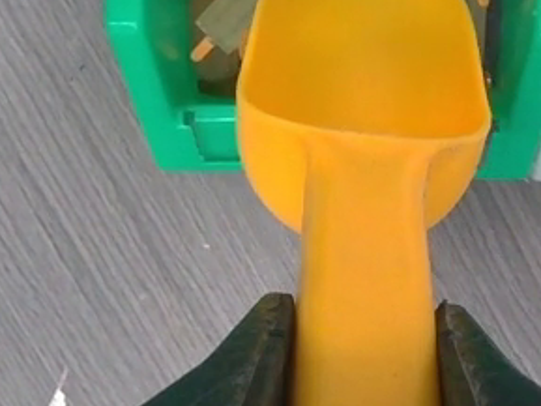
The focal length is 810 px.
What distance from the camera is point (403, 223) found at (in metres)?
0.141

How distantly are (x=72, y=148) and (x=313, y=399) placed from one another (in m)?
0.207

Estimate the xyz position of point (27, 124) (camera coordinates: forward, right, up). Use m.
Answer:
(0.303, -0.085, 0.028)

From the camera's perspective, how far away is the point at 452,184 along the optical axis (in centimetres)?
16.9

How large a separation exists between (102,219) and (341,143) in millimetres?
164

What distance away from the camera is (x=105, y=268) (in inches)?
11.99

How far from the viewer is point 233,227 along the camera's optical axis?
0.297 meters

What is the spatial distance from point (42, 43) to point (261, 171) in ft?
0.496

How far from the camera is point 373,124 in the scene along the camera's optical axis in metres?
0.179

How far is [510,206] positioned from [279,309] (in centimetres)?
17.1

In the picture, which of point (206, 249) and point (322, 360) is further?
point (206, 249)

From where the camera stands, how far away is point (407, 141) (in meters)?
0.158

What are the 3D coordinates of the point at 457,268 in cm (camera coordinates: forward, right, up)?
(28.7, 6.8, -2.4)

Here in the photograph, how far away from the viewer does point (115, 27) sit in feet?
0.706

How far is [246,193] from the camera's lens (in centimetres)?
29.5

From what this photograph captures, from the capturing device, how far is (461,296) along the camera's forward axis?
0.288m

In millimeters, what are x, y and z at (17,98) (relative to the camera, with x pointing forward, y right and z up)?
(302, -88, 37)

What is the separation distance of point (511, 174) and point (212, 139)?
0.308 feet

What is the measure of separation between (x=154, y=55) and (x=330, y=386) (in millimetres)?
132
